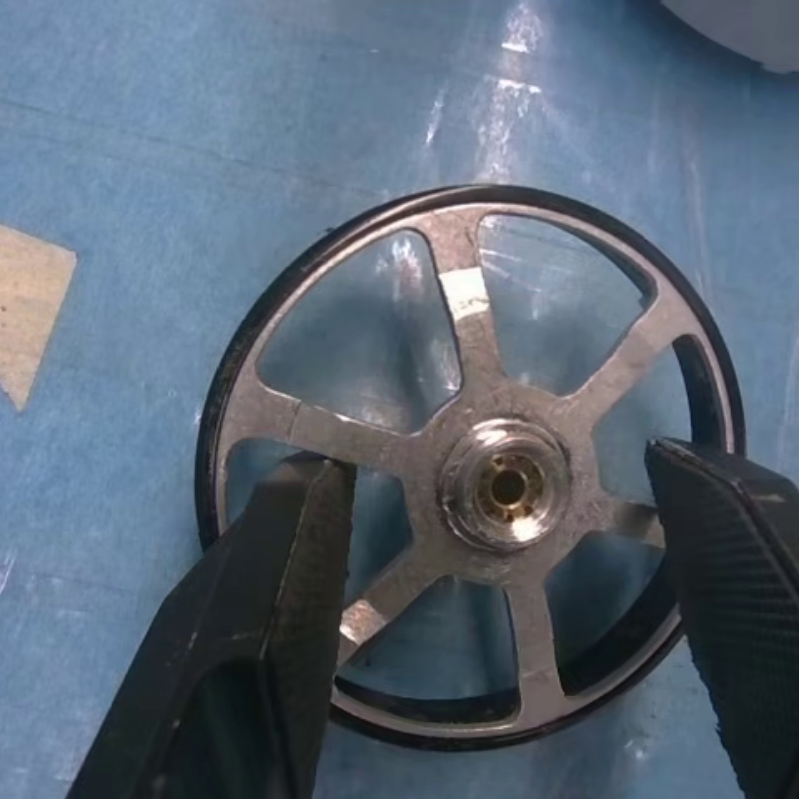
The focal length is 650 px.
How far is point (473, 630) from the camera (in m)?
0.118
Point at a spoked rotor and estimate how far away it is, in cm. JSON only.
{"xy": [473, 468], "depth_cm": 9.7}
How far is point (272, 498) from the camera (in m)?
0.082
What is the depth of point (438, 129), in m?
0.136
